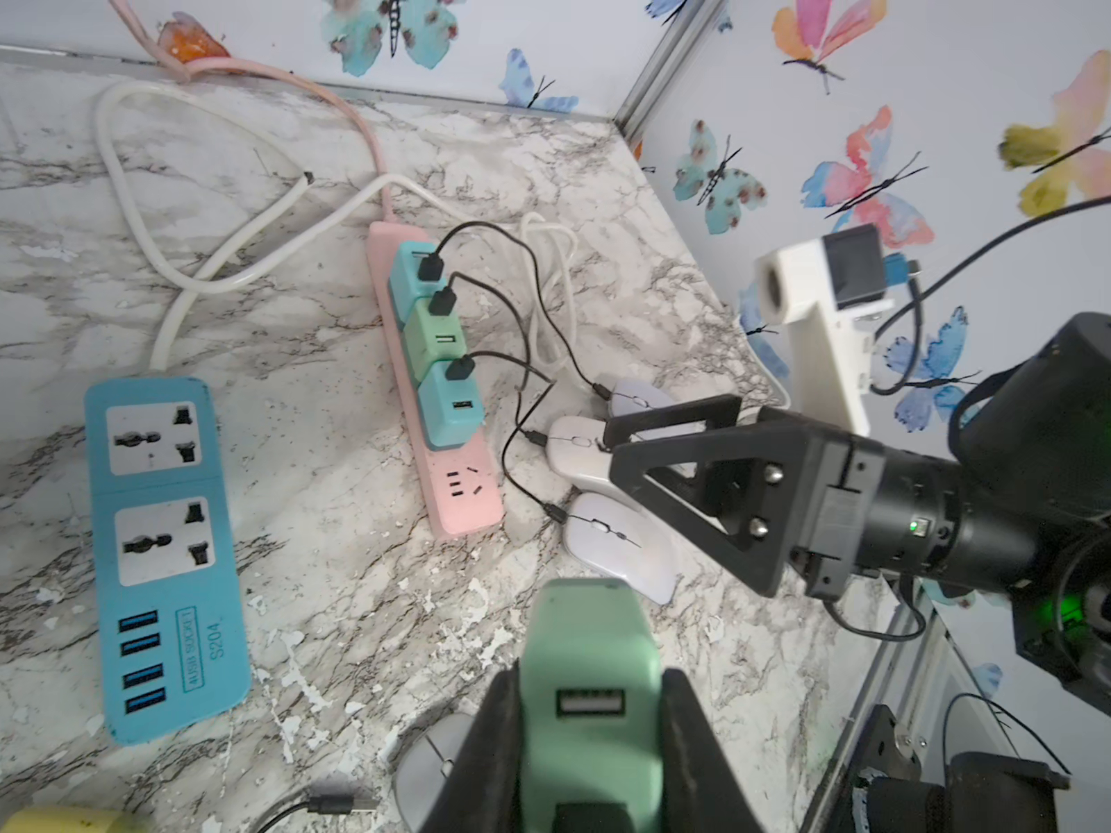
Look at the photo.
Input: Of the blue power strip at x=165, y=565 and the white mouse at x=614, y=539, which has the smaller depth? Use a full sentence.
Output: Weighing the blue power strip at x=165, y=565 against the white mouse at x=614, y=539 for camera distance, the nearer is the blue power strip.
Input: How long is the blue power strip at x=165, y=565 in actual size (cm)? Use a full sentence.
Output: Judging from the image, the blue power strip at x=165, y=565 is about 15.6 cm long.
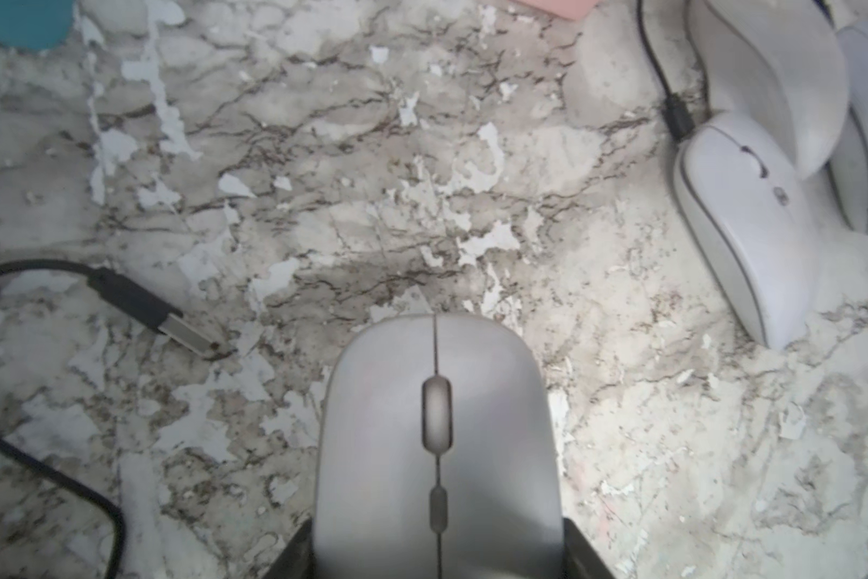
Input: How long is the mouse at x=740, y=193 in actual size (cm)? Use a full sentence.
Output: Judging from the image, the mouse at x=740, y=193 is about 10.4 cm long.
